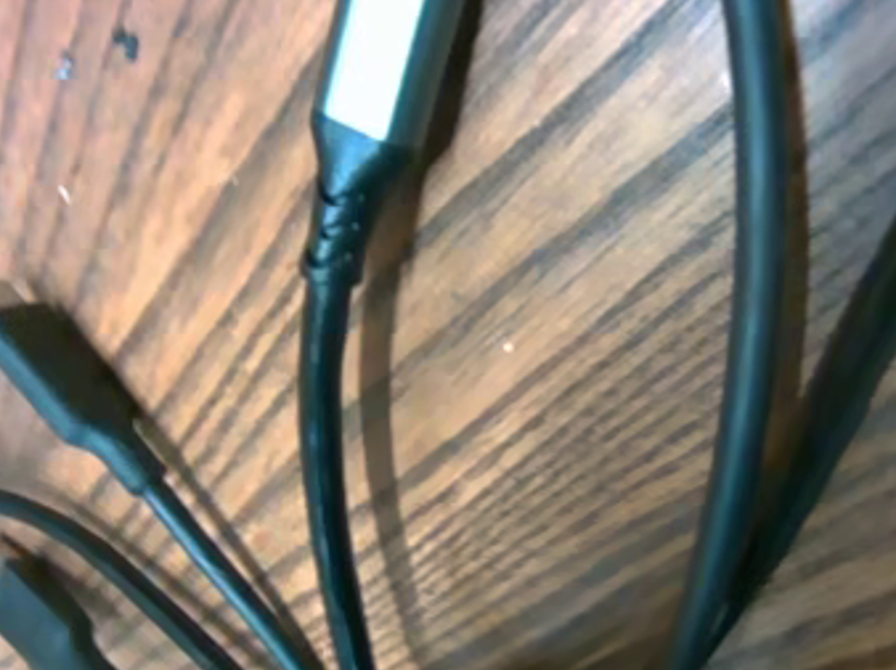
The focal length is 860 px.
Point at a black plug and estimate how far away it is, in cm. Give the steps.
Pixel: (38, 348)
Edge pixels: (32, 406), (96, 351)
Size in the image = √((96 - 32)² + (406 - 351)²) = 84 px
Real size ≈ 1.3 cm
Distance from the camera = focal length · real size / size in the image = 860 · 1.3 / 84 = 13.3 cm
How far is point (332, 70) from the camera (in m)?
0.083
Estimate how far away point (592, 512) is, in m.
0.098
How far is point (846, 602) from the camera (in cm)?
8.6
